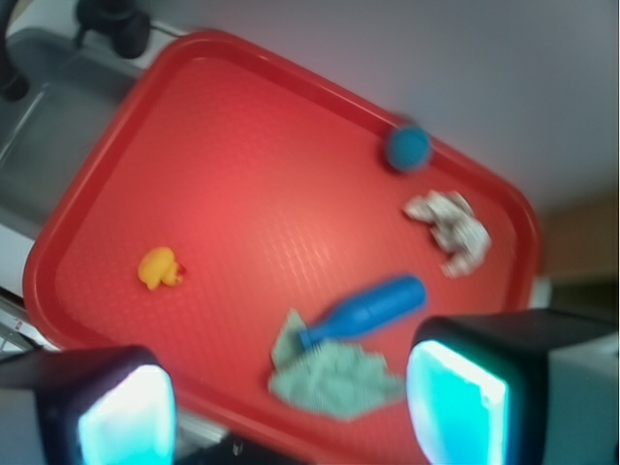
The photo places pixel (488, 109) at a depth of 11 inches.
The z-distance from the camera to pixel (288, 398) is 10 inches.
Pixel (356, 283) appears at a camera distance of 11 inches.
